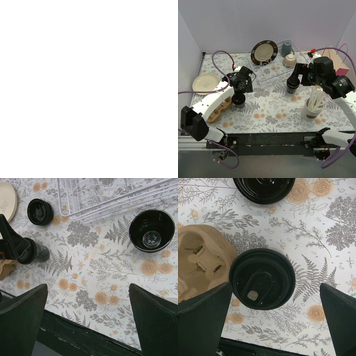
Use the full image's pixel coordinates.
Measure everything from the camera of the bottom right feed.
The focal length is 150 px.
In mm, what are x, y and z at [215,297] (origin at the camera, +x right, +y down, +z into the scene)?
(-39, 23, 115)

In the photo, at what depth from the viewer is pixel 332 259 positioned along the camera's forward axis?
0.27 meters

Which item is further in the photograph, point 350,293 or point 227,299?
point 350,293

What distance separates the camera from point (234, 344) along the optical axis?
36.5 centimetres

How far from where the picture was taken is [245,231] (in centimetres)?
28.4

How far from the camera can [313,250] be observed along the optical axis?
274 millimetres

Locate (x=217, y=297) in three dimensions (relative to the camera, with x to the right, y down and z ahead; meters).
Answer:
(-0.038, 0.024, 0.120)

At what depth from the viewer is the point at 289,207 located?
0.853ft

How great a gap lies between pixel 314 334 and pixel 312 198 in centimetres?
27.7

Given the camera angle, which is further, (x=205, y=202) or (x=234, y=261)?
(x=205, y=202)

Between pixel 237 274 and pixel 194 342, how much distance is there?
0.365 ft

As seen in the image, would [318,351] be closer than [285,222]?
No

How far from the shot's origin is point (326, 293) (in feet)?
0.41

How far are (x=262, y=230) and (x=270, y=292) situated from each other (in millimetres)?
132

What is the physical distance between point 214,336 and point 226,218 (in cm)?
22.3

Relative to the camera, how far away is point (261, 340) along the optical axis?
349 millimetres

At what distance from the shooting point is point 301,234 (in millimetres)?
269

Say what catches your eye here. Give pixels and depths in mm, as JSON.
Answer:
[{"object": "loose black lid", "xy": [263, 186], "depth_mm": 223}, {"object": "cardboard carrier", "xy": [187, 267], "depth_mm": 267}]
